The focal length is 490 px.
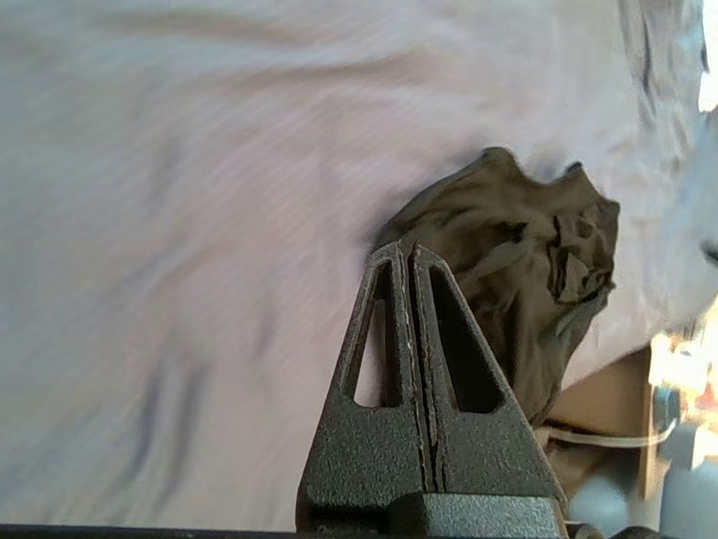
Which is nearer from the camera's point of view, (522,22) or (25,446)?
(25,446)

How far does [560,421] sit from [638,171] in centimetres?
83.6

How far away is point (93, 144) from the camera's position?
24.2 cm

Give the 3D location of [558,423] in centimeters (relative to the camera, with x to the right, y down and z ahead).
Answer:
(55.9, 43.3, 135.6)

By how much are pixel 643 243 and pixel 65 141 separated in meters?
0.828

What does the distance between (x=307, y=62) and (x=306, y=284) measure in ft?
0.491

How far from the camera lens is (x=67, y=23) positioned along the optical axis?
0.232 meters

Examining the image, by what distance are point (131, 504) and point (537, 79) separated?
1.778ft

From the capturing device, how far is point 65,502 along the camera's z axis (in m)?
0.242

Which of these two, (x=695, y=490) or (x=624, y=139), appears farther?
(x=695, y=490)

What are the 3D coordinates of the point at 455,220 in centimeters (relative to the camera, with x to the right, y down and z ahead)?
(7.9, -4.0, 40.3)

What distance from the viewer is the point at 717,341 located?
49.22 inches

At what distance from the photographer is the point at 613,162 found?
692 mm

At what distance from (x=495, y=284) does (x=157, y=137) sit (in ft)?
0.969

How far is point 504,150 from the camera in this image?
45.4 centimetres

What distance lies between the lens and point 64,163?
9.21 inches

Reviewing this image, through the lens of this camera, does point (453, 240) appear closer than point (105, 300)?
No

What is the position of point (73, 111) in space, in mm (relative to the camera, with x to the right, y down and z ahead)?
(-138, -76, 235)

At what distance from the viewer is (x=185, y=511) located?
0.289 metres

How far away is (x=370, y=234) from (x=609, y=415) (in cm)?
115.2

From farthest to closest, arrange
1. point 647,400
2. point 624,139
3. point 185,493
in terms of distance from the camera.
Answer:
1. point 647,400
2. point 624,139
3. point 185,493

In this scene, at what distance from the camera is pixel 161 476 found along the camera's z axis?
0.277 metres

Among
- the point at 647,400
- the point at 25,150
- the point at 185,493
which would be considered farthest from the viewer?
the point at 647,400
